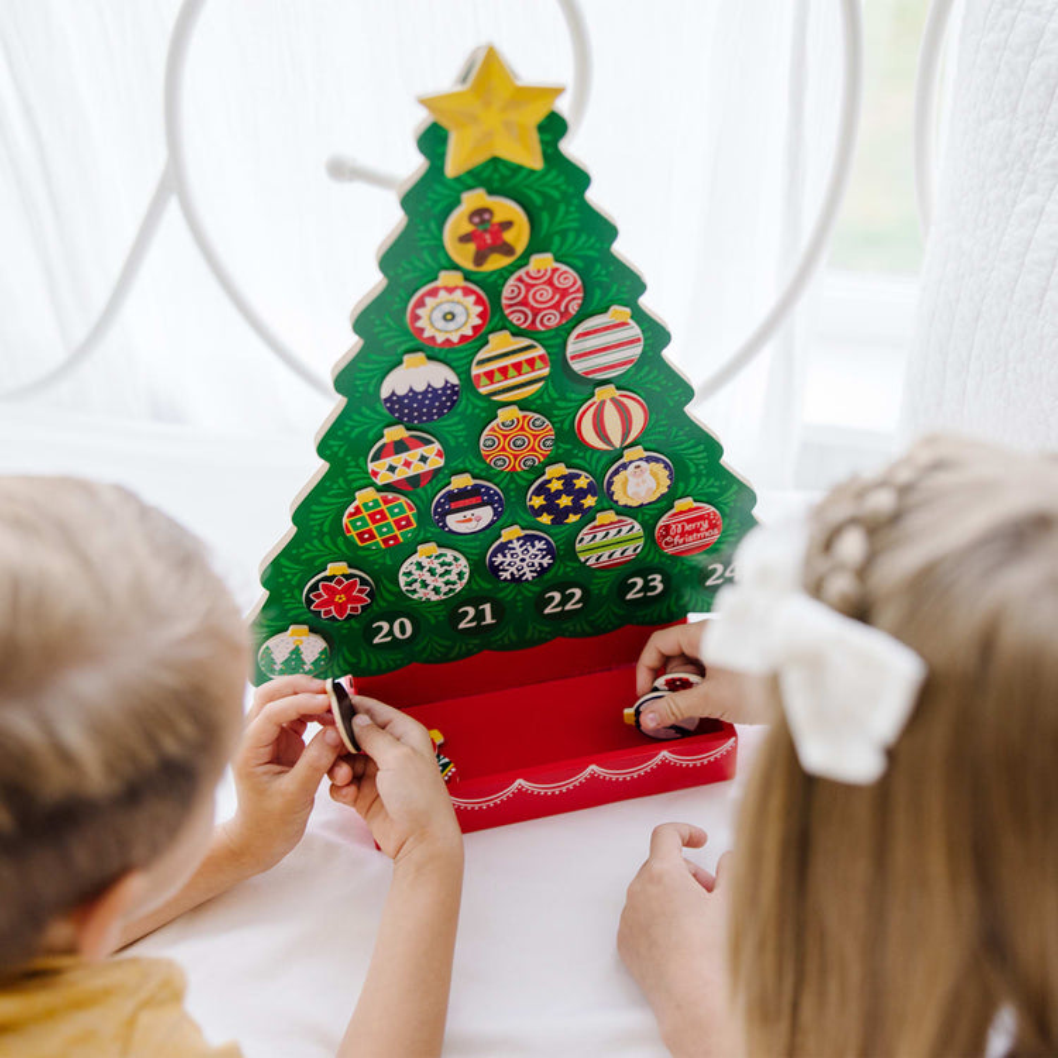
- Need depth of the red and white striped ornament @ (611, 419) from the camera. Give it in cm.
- 79.2cm.
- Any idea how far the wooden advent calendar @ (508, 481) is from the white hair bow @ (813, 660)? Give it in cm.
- 29.4cm.
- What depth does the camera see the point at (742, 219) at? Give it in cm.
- 117.3cm.
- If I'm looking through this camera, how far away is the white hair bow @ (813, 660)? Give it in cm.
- 54.4cm.
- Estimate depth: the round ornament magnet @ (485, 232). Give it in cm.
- 71.5cm.
